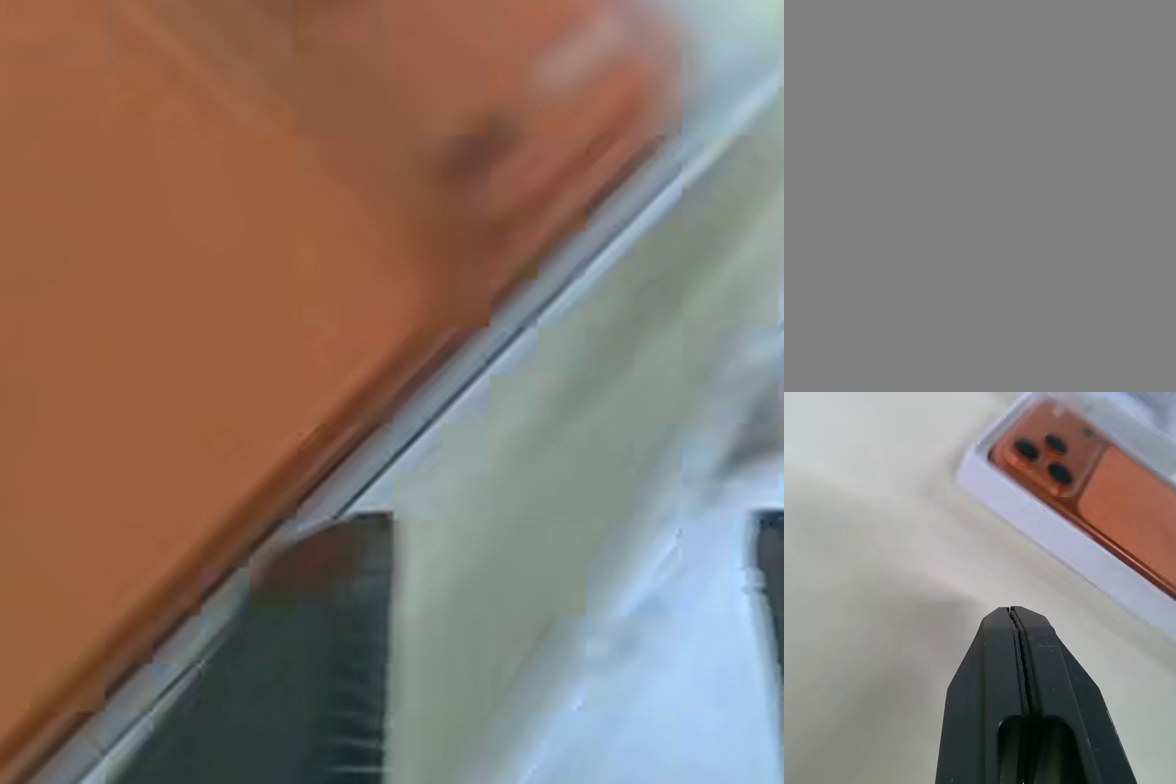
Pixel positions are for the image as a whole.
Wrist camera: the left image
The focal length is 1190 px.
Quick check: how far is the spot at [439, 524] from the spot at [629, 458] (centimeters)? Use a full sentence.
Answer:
The vector from the spot at [439, 524] to the spot at [629, 458] has a length of 3.0 centimeters.
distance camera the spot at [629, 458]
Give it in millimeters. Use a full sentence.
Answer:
In camera coordinates, the spot at [629, 458] has a depth of 171 millimeters.
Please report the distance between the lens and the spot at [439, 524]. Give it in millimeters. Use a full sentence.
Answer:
The range from the camera to the spot at [439, 524] is 163 millimeters.
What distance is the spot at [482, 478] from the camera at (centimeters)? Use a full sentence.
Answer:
Relative to the camera, the spot at [482, 478] sits at a depth of 16.6 centimeters.
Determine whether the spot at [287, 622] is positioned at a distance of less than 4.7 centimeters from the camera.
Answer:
no
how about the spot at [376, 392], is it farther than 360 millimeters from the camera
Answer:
no
